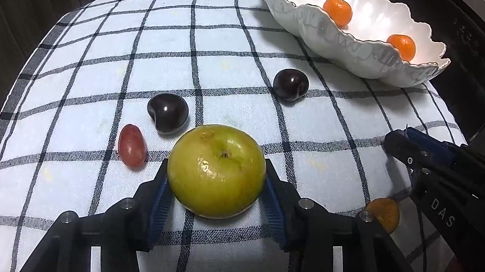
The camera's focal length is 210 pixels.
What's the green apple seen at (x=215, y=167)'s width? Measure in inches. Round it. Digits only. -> 2
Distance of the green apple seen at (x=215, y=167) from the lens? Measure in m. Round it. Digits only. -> 0.08
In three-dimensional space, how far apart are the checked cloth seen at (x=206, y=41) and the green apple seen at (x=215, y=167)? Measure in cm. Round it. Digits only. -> 16
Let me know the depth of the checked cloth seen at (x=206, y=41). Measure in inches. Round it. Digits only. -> 8
